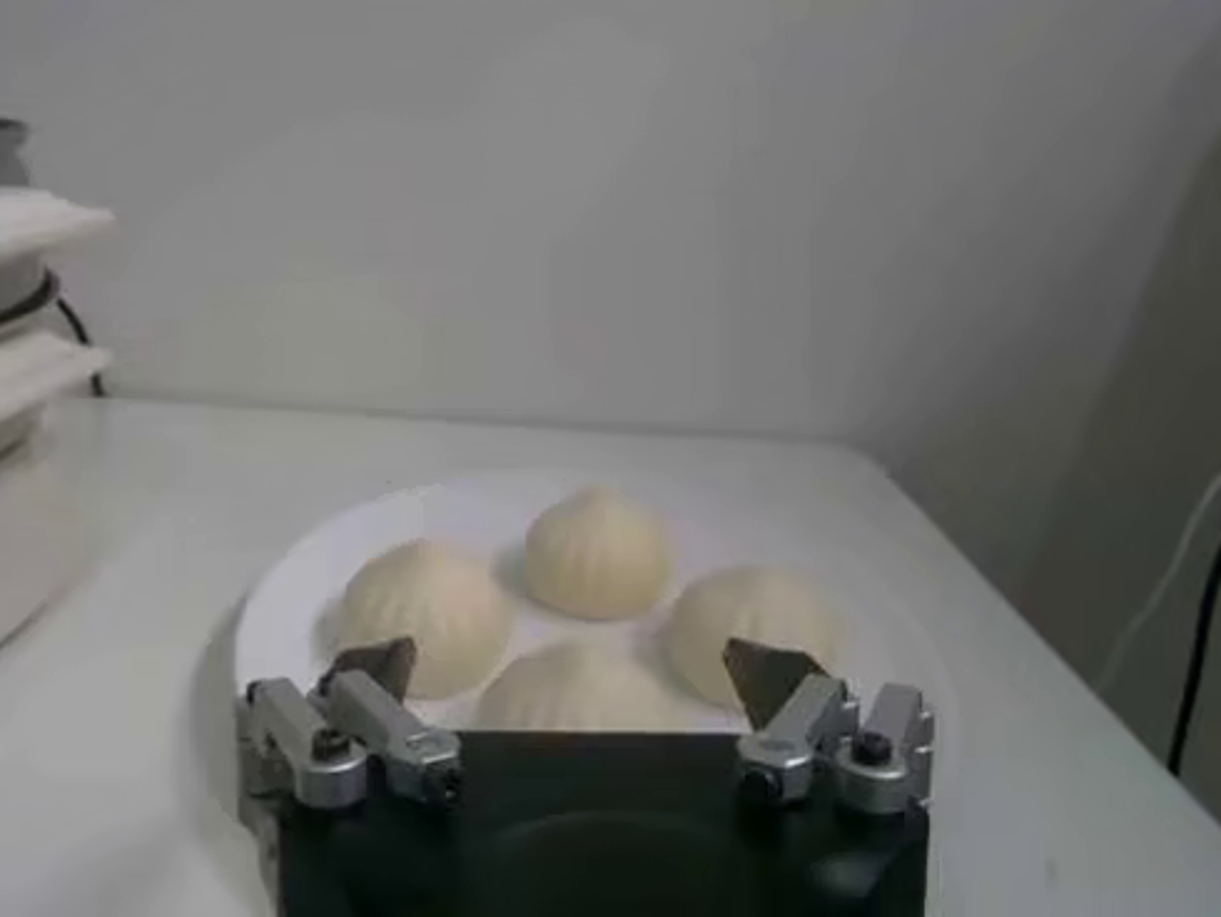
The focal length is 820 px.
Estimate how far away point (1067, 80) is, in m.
0.561
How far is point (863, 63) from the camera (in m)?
0.558
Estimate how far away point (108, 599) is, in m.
0.422
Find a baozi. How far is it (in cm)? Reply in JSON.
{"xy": [594, 551], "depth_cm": 40.4}
